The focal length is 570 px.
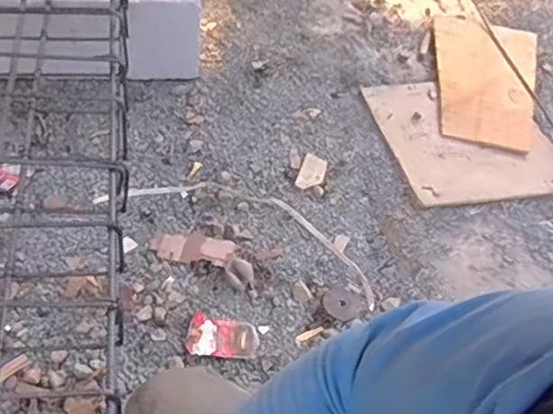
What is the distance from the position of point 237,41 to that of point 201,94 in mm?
234

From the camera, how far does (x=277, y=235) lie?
116.6 centimetres

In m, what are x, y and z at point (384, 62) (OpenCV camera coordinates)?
(0.272, -0.367, 1.590)

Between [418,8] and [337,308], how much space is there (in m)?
1.061

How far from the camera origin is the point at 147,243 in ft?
3.621

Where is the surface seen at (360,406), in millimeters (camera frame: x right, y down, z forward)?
(52, 128, 356)

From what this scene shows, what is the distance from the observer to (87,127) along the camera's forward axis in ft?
4.169

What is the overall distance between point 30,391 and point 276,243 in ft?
1.765

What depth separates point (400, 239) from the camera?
120.4cm

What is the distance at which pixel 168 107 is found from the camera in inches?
53.19

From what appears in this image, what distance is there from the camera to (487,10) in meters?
1.836

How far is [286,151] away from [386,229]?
0.287m

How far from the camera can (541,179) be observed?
4.435ft

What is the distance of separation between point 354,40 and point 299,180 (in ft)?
1.838

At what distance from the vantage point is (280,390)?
16.01 inches

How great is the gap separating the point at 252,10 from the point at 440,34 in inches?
20.30

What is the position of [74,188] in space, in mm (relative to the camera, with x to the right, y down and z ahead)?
(-425, -34, 1163)

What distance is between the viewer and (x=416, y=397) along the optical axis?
0.313 m
